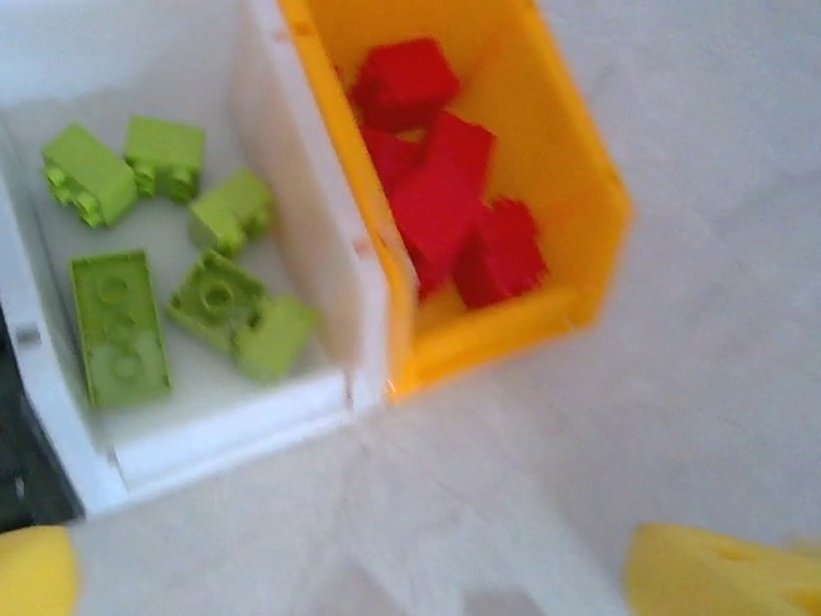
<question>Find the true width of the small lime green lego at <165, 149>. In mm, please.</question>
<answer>31mm.</answer>
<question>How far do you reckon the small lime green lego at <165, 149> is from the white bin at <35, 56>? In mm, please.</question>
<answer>56mm.</answer>
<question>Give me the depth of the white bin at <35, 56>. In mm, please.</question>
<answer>221mm.</answer>
